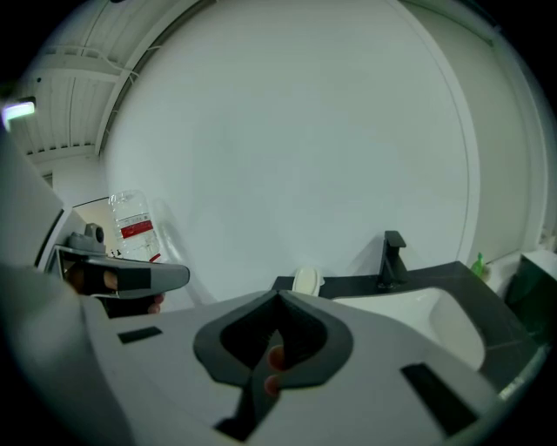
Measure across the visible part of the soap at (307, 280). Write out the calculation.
True span ~ 8.9 cm
Edge pixels: (294, 278), (323, 283)
Span in pixels = sqrt((323 - 294)**2 + (283 - 278)**2) = 29 px
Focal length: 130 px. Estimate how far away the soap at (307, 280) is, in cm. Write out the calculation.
Depth = focal length * true span / span in pixels = 130 * 8.9 / 29 = 39.9 cm
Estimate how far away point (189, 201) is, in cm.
54.1
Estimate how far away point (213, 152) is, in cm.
43.2
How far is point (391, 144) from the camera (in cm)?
26.9
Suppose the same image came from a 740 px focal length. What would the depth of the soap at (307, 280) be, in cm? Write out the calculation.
Depth = focal length * true span / span in pixels = 740 * 8.9 / 29 = 227.1 cm
